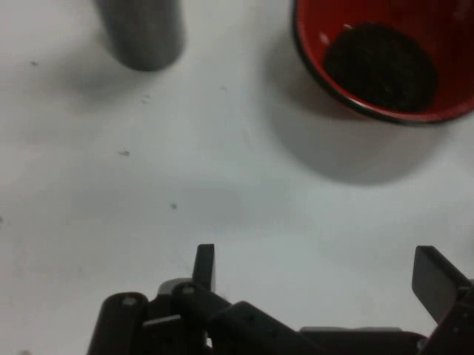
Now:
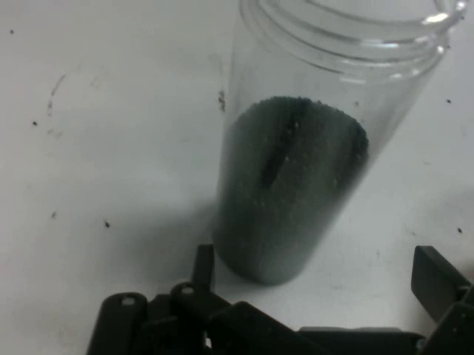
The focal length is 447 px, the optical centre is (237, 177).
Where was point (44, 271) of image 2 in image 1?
[0, 106]
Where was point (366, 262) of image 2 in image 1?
[226, 40]
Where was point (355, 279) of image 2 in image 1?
[220, 53]
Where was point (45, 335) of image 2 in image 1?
[17, 143]
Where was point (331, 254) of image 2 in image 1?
[200, 42]
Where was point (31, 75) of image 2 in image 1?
out of view
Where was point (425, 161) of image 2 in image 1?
out of view
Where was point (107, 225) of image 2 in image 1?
[32, 66]
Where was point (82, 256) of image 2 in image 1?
[23, 90]
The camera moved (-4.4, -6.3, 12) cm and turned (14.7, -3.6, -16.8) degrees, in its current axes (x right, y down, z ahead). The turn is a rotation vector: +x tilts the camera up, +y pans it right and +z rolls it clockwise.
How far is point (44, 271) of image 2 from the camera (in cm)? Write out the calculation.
Same point in image 1: (0, 106)
Lens distortion: small
With the camera's turn undone = (0, 106) rotated by (-14.7, 3.6, 16.8) degrees = (52, 162)
Parallax in y = 162 - 271 = -109 px
Pixels from centre = 162 - 177 = -15 px
Depth = (focal length * move down - pixels from centre * move ahead) / parallax = (447 * (-6.3) - (-15) * 12) / (-109) = (-2816.1 - (-180)) / (-109) = -2636.1 / (-109) = 24.2 cm
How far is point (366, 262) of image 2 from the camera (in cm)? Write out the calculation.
Same point in image 1: (226, 40)
Lens distortion: small
With the camera's turn undone = (226, 40) rotated by (-14.7, 3.6, 16.8) degrees = (276, 164)
Parallax in y = 164 - 262 = -98 px
Pixels from centre = 164 - 177 = -13 px
Depth = (focal length * move down - pixels from centre * move ahead) / parallax = (447 * (-6.3) - (-13) * 12) / (-98) = (-2816.1 - (-156)) / (-98) = -2660.1 / (-98) = 27.1 cm
